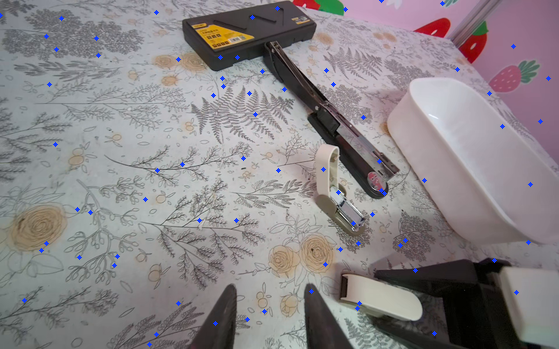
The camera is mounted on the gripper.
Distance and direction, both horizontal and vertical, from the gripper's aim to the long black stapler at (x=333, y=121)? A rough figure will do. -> 4 in to the right; 1 in up.
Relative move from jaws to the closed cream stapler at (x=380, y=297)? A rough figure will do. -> 4 in to the right; 3 in down; 2 in forward.
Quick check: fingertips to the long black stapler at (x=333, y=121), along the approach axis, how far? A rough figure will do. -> 9 in.
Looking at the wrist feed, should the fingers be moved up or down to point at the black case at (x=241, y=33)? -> Up.
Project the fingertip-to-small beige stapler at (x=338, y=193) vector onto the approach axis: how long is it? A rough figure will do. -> 6 in.
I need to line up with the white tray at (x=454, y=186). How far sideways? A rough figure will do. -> 9 in to the right.
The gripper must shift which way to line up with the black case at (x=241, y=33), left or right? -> Left.
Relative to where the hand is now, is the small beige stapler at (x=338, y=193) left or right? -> Right.
